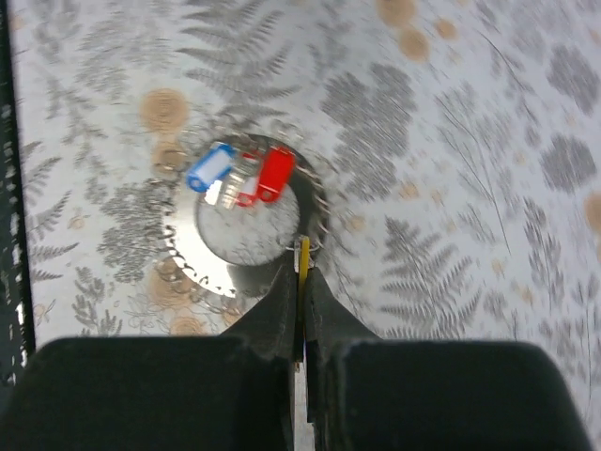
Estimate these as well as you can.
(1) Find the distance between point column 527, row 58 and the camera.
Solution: 364 millimeters
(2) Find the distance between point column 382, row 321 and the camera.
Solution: 323 millimeters
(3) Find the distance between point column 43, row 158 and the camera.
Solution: 295 millimeters
